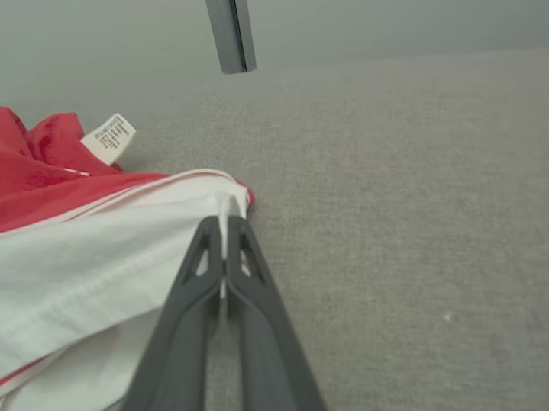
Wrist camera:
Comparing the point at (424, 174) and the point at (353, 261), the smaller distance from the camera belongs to the point at (353, 261).
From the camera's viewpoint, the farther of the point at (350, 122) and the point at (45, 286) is the point at (350, 122).
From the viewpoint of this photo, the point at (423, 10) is 556 millimeters away.
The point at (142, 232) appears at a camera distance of 137 millimeters.
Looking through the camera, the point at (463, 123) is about 243 millimeters away.
